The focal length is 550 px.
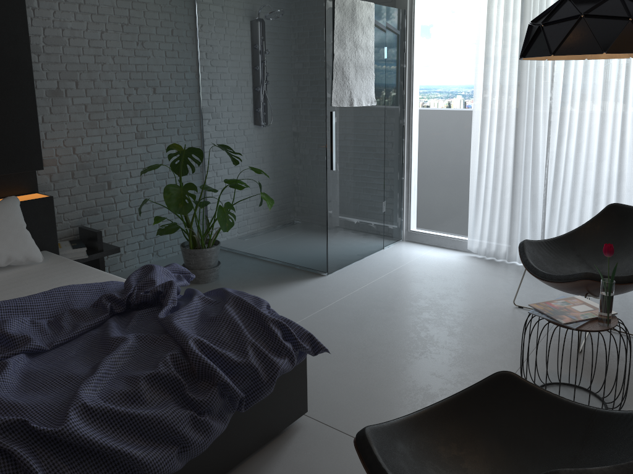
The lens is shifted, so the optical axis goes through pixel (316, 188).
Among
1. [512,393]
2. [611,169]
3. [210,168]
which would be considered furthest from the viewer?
[210,168]

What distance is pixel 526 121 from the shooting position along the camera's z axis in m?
4.23

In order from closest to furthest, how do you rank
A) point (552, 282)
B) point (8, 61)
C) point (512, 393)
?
point (512, 393) < point (552, 282) < point (8, 61)

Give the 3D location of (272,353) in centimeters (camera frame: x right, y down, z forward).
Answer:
(-16, 62, 204)

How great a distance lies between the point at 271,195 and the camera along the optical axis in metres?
4.50

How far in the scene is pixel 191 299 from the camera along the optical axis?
219 cm

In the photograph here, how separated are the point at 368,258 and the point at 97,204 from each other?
222 centimetres

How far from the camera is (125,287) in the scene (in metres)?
2.36

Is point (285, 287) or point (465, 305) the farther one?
point (285, 287)

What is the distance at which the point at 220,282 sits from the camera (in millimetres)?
4138

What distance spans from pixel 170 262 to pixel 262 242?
79 centimetres

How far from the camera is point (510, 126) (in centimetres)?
434

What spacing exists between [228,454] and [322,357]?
100 cm

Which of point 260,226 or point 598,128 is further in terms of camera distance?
point 260,226

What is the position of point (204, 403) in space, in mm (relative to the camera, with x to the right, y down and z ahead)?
(-358, 693, 1753)

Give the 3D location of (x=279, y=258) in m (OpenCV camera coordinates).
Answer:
(-0.31, 0.58, 4.56)

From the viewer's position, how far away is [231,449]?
207 centimetres

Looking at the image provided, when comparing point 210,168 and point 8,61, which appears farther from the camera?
point 210,168

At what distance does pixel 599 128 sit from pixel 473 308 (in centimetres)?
161

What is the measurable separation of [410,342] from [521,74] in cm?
230

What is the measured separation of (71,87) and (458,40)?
308 cm

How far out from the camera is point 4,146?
135 inches

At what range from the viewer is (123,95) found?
426cm
